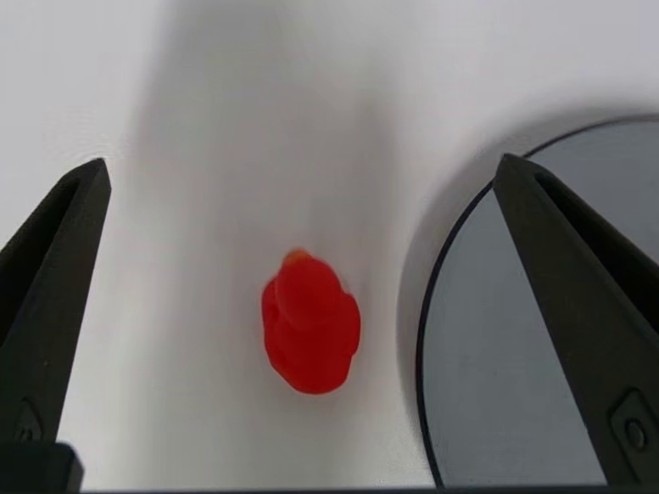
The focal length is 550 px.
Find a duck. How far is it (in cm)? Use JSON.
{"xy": [311, 323], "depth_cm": 20.6}
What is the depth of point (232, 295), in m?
0.246
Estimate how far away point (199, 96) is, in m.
0.275
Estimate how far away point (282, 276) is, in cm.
20.9
